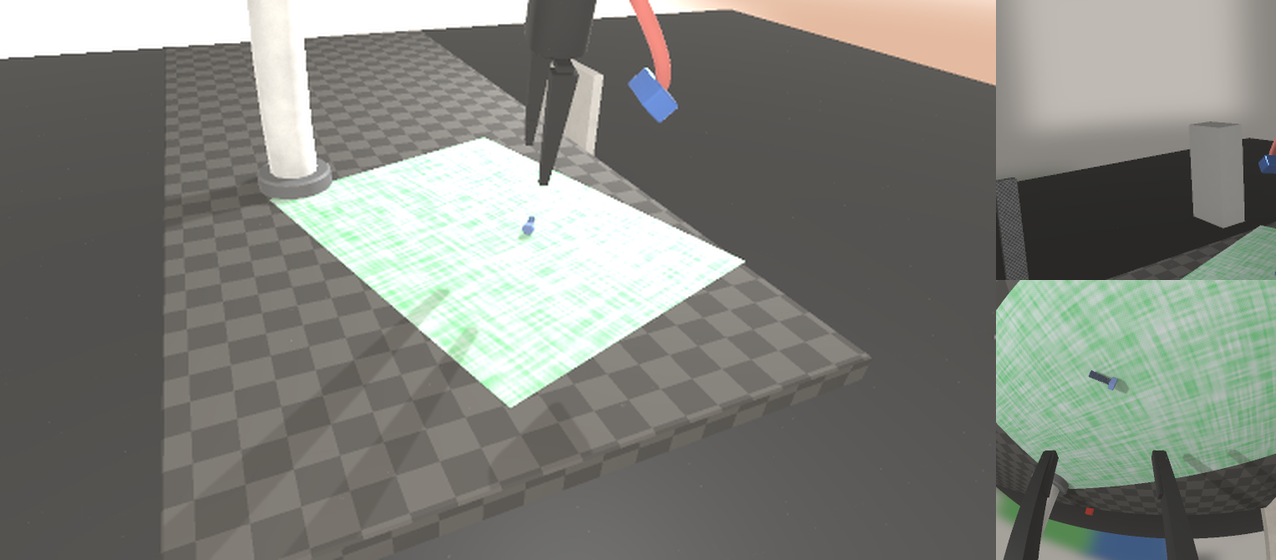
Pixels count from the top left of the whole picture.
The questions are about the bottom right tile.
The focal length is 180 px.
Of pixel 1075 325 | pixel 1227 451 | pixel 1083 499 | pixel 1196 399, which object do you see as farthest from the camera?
pixel 1083 499

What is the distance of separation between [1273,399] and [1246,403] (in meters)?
0.036

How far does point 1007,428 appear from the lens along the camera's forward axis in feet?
0.900

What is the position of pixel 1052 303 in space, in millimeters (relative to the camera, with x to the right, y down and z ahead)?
(-77, -109, 133)

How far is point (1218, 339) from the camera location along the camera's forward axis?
0.456 ft

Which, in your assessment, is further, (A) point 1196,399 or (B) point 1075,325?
(A) point 1196,399

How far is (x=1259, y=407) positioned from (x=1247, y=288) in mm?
129

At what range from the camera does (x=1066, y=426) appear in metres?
0.242

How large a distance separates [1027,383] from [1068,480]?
23.7 cm

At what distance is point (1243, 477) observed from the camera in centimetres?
26.7

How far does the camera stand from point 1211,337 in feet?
0.456

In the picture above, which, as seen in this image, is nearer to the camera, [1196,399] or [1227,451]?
[1196,399]

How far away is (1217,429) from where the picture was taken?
20.6 centimetres

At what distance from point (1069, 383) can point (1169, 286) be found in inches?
5.66

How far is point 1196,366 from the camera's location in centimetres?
16.0

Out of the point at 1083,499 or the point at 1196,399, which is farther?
the point at 1083,499

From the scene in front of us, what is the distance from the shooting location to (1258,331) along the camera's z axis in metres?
0.124

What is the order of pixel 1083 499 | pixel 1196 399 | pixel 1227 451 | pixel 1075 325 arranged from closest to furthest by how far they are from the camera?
pixel 1075 325 < pixel 1196 399 < pixel 1227 451 < pixel 1083 499

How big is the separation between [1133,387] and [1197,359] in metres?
0.071

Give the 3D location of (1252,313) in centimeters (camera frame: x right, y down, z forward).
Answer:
(10.1, -9.0, 11.6)

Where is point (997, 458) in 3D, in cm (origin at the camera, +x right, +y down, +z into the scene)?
(-36.4, 10.4, 37.8)

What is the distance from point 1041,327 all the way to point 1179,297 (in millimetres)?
134

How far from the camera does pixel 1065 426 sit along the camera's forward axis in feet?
0.797
